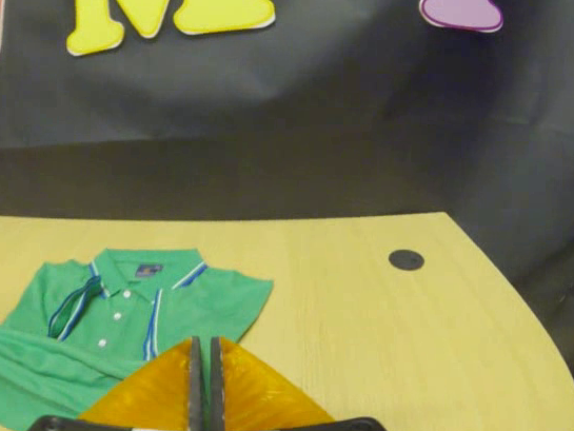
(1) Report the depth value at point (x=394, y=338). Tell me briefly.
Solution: Close to 33.6 centimetres.
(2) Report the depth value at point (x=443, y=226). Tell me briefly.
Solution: Close to 54.0 centimetres.
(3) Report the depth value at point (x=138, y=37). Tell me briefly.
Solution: Close to 41.0 centimetres.
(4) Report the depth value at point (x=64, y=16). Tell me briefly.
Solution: Close to 38.2 centimetres.
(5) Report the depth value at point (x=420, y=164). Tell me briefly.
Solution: Close to 51.7 centimetres.
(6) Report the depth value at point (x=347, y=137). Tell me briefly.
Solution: Close to 49.1 centimetres.
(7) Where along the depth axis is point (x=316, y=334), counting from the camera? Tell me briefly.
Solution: Around 34.7 centimetres.
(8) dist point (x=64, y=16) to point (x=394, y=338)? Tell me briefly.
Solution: Approximately 71.7 centimetres.
